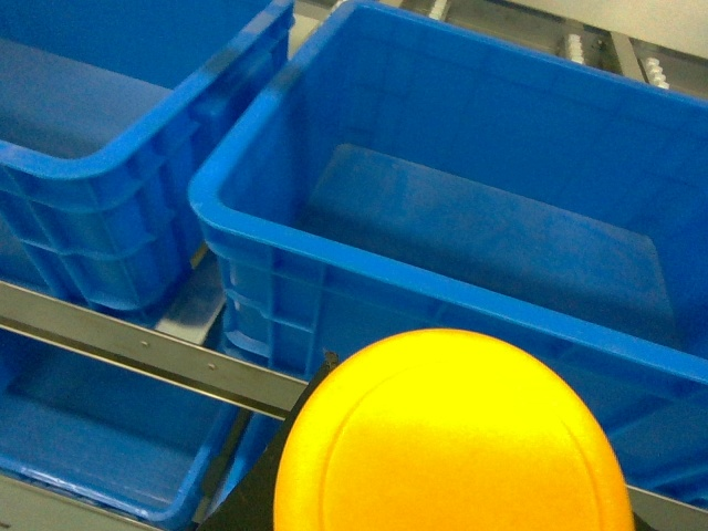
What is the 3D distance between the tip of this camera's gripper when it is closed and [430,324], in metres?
0.137

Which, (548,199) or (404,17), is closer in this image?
(404,17)

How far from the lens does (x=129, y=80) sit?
53.2cm

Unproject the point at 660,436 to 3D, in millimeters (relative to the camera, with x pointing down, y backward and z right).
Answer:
(96, -265, 181)

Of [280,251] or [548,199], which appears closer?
[280,251]

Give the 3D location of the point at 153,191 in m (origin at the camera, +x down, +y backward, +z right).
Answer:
(-0.053, -0.283, -0.131)

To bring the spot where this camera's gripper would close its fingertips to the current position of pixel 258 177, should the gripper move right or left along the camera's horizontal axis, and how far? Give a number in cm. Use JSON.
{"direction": "left", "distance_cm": 7.5}

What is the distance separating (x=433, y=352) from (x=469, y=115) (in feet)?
1.447

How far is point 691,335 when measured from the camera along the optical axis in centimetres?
42.0

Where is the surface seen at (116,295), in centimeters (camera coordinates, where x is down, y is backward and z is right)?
(1.5, -32.1, -17.4)

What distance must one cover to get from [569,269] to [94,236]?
436 millimetres

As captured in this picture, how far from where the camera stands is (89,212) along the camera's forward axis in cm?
24.8

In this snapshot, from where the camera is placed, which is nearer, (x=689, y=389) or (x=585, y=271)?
(x=689, y=389)

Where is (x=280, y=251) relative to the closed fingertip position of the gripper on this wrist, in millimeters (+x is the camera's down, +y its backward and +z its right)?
(-35, -123, -48)

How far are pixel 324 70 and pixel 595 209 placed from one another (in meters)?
0.347

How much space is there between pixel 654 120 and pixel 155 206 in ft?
1.474

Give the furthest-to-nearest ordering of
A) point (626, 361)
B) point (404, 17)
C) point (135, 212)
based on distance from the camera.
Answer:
point (404, 17) > point (135, 212) > point (626, 361)

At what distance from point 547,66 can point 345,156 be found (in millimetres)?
225

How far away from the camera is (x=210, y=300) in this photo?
14.04 inches

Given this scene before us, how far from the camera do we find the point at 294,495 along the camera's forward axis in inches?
2.45

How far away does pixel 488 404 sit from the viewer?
75 millimetres

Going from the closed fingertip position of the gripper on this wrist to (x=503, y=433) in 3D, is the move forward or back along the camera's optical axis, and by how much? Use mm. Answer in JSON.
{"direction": "back", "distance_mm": 28}

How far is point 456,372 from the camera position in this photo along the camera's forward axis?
7.6 centimetres

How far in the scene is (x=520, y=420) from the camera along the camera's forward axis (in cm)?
7.4

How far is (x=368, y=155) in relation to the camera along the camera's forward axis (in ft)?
1.715

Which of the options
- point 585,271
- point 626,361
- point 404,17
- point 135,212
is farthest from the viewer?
point 585,271

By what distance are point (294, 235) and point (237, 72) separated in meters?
0.177
